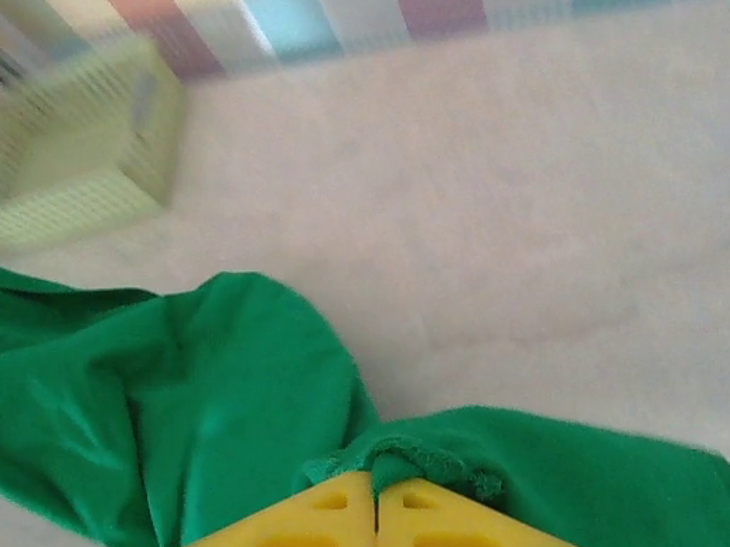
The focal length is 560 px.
**Question:** Estimate depth: the surface at column 309, row 359. I need it in inches.
**Answer:** 13.8

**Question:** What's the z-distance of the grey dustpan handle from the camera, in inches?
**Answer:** Not in the image.

**Question:** Give the pixel coordinates of the basket.
**Answer:** column 62, row 150

**Question:** Can you measure the surface at column 450, row 37 to the surface at column 502, row 280, in inches?
**Answer:** 11.7

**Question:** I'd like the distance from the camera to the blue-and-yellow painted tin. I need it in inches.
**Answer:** Not found.

